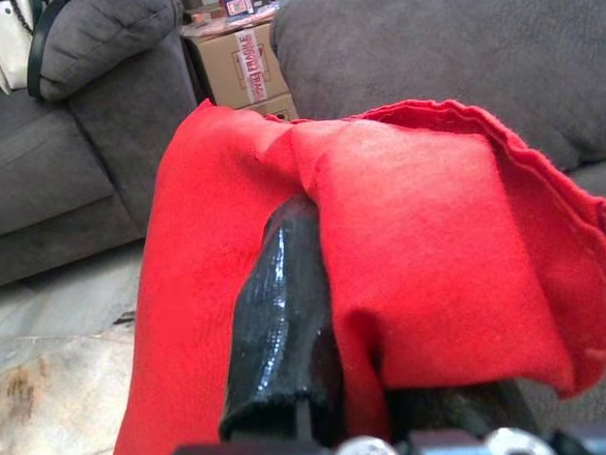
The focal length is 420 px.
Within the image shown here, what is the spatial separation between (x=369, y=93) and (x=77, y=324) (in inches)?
32.70

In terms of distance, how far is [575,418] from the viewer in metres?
0.180

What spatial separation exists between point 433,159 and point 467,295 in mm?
20

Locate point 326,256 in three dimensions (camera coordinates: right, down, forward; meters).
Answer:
(0.003, 0.004, 0.061)

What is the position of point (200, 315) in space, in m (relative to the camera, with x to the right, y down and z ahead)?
(-0.025, 0.022, 0.103)

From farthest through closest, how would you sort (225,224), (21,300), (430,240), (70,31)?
1. (21,300)
2. (70,31)
3. (225,224)
4. (430,240)

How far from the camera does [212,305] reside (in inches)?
4.04

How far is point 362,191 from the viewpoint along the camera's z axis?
0.200ft

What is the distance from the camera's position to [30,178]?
29.94 inches

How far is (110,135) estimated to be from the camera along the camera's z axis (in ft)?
2.576

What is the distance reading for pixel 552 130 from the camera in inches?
10.79

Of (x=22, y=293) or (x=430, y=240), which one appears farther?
(x=22, y=293)

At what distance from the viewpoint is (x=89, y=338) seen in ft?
2.716

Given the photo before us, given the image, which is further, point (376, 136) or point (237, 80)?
point (237, 80)

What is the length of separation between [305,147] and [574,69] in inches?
10.67

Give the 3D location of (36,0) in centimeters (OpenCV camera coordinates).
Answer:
(-49.2, -42.0, 75.9)

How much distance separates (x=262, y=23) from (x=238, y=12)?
2.28 inches

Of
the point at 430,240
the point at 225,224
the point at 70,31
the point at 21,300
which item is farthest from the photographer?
the point at 21,300

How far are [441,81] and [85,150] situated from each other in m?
0.718

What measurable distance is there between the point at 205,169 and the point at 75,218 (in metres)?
0.839

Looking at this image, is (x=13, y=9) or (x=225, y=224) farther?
(x=13, y=9)

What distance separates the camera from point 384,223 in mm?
57

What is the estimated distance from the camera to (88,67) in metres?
0.683
